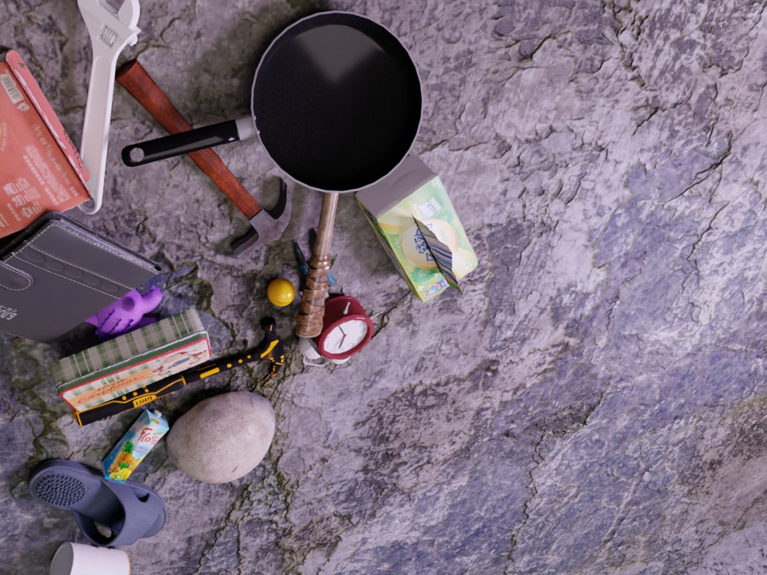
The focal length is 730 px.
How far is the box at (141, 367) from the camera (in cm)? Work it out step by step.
Opposite edges: (57, 390), (207, 332)
Physical size across the line of sight ≈ 21.6 cm
Apparent size = √((207 − 57)² + (390 − 332)²) = 161 px
Distance = focal length × physical size / apparent size = 730 × 21.6 / 161 = 97.9 cm
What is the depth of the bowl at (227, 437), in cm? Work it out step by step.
Opposite edges: (166, 437), (273, 437)
Physical size across the line of sight ≈ 16.6 cm
Apparent size = 273 − 166 = 107 px
Distance = focal length × physical size / apparent size = 730 × 16.6 / 107 = 113.3 cm
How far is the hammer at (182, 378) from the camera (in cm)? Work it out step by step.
Opposite edges: (78, 424), (276, 325)
Physical size across the line of sight ≈ 32.5 cm
Apparent size = √((276 − 78)² + (424 − 325)²) = 221 px
Distance = focal length × physical size / apparent size = 730 × 32.5 / 221 = 107.4 cm
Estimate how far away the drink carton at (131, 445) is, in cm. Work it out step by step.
Opposite edges: (161, 413), (106, 478)
Physical size across the line of sight ≈ 12.9 cm
Apparent size = √((161 − 106)² + (478 − 413)²) = 85 px
Distance = focal length × physical size / apparent size = 730 × 12.9 / 85 = 110.8 cm
